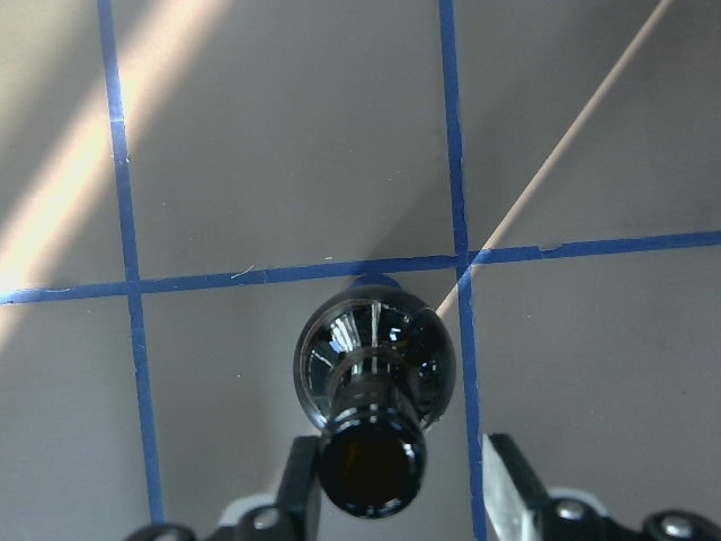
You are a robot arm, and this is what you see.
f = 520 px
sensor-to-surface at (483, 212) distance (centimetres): 37.2
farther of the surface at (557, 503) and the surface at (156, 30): surface at (156, 30)
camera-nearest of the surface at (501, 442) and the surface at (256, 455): surface at (501, 442)
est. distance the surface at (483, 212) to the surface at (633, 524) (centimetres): 25.6
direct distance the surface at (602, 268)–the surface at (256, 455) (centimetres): 28.8
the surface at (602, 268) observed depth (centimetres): 37.2
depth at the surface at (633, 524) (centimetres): 38.3
